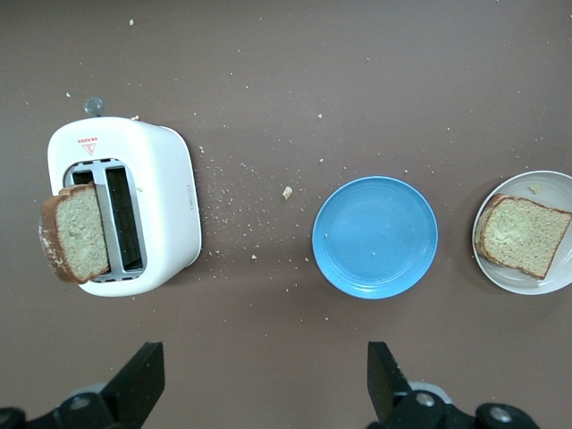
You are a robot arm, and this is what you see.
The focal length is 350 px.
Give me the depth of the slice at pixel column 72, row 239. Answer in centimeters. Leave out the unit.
37.1
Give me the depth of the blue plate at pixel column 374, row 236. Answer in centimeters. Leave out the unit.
56.3
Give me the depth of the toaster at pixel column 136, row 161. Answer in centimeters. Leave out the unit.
40.6
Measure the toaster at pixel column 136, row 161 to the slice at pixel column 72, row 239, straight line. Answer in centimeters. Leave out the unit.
11.0
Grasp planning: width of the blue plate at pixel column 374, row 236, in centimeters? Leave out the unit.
19.7
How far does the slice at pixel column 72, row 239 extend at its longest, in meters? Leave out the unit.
0.105
